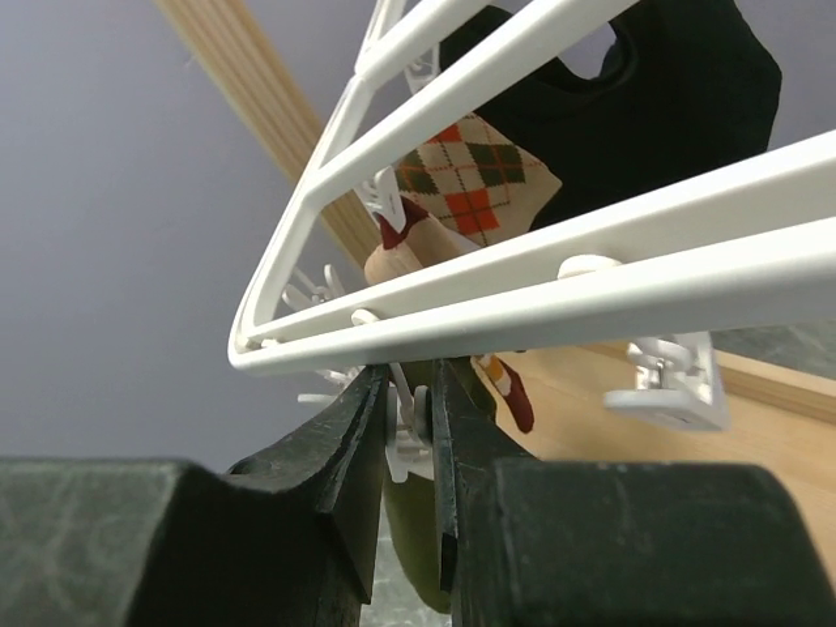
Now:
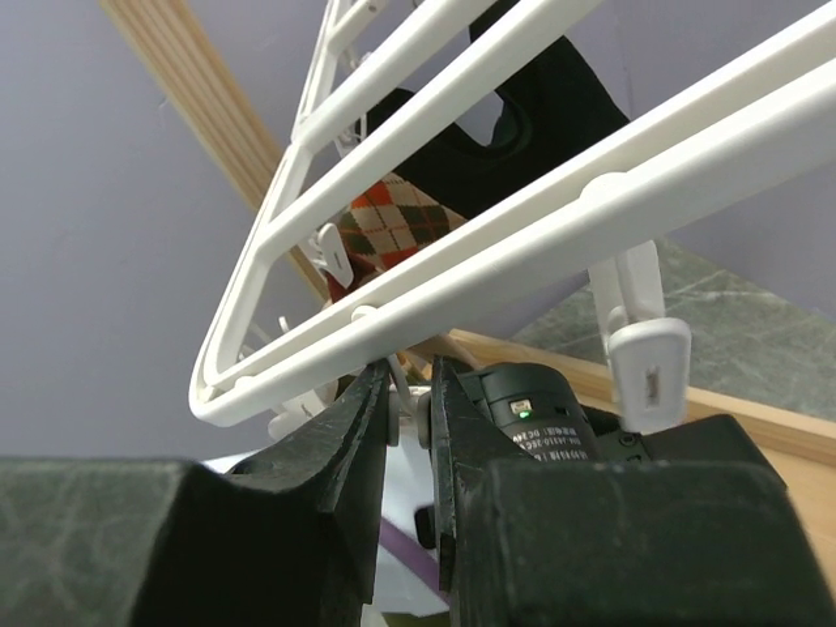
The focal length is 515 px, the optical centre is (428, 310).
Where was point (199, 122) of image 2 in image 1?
[229, 83]
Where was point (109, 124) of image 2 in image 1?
[135, 87]
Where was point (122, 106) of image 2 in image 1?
[147, 67]
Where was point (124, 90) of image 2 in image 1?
[149, 50]
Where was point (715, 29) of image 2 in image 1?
out of view
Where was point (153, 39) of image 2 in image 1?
out of view
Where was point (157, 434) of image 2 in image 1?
[197, 399]
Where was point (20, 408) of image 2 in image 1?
[66, 375]
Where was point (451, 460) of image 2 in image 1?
on the gripper
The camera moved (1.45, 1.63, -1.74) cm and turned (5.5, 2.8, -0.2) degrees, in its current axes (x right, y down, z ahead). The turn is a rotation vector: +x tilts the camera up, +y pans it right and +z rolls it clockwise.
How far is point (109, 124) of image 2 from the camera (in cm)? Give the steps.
In image 1: (135, 87)
Lens distortion: small
With the camera's turn undone = (135, 87) rotated by (-5.5, -2.8, 0.2) degrees = (113, 137)
Parallax in y = 137 - 124 = 13 px
Pixels from centre = 137 - 310 = -173 px
Depth = (focal length * move down - pixels from centre * move ahead) / parallax = (515 * 1.63 - (-173) * (-1.74)) / 13 = (839.45 - 301.02) / 13 = 538.43 / 13 = 41.4 cm
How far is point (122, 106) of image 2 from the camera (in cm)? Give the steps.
In image 1: (147, 67)
Lens distortion: small
With the camera's turn undone = (147, 67) rotated by (-5.5, -2.8, 0.2) degrees = (126, 118)
Parallax in y = 118 - 106 = 12 px
Pixels from centre = 118 - 310 = -192 px
Depth = (focal length * move down - pixels from centre * move ahead) / parallax = (515 * 1.63 - (-192) * (-1.74)) / 12 = (839.45 - 334.08) / 12 = 505.37 / 12 = 42.1 cm
